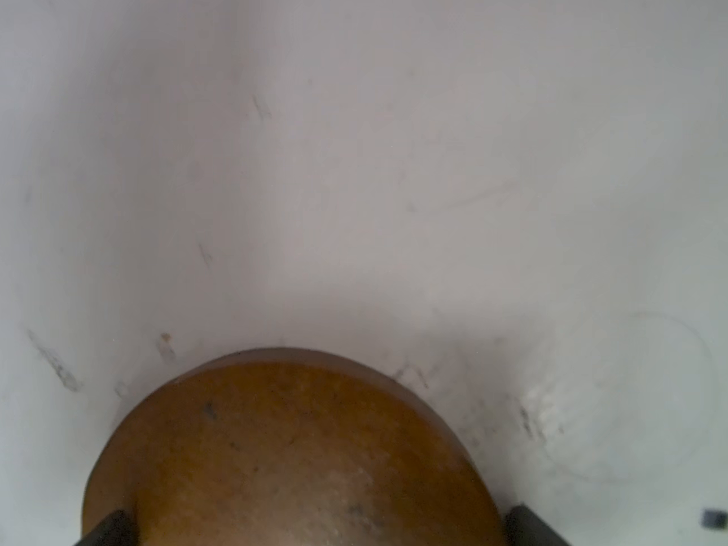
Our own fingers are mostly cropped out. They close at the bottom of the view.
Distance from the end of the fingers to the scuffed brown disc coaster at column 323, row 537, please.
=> 7 mm
